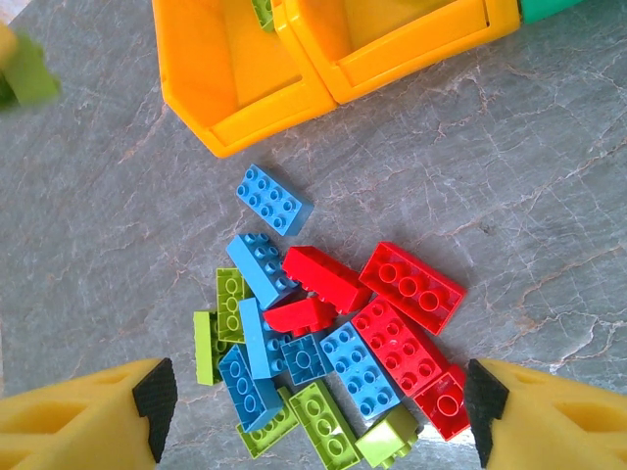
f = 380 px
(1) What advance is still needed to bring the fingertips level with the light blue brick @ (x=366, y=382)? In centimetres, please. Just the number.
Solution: 12.3
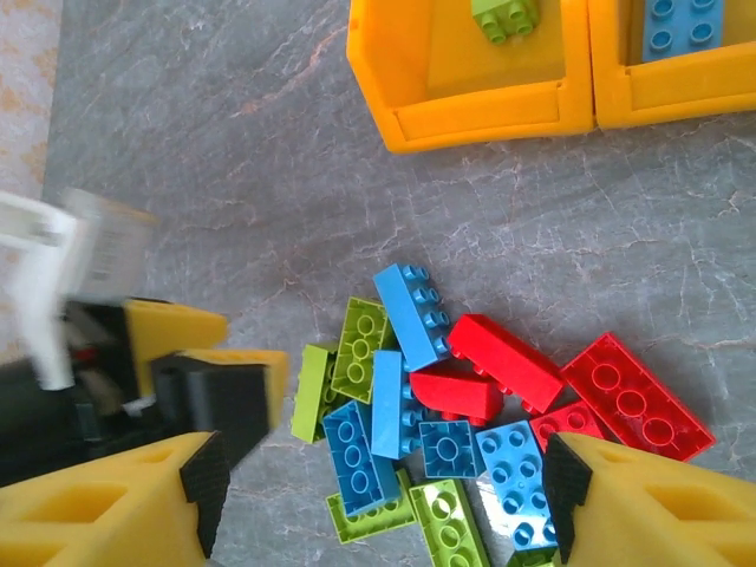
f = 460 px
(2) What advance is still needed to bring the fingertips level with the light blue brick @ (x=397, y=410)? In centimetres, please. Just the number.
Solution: 14.4
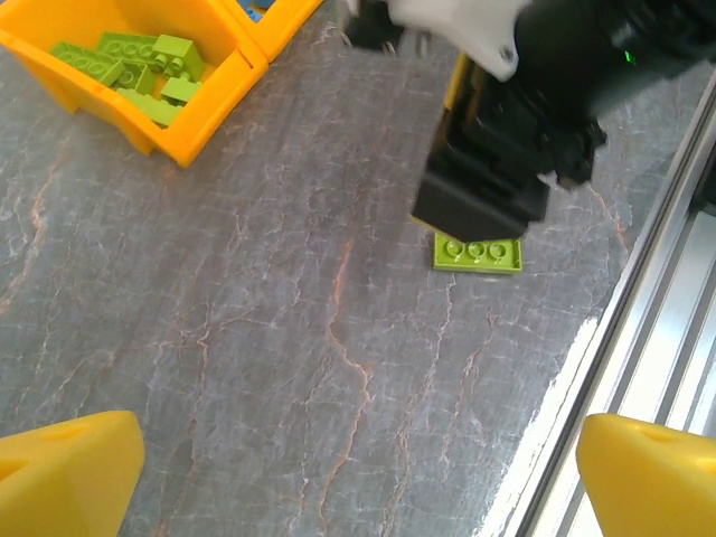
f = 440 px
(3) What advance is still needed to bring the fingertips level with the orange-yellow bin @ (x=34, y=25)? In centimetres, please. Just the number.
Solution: 33.4
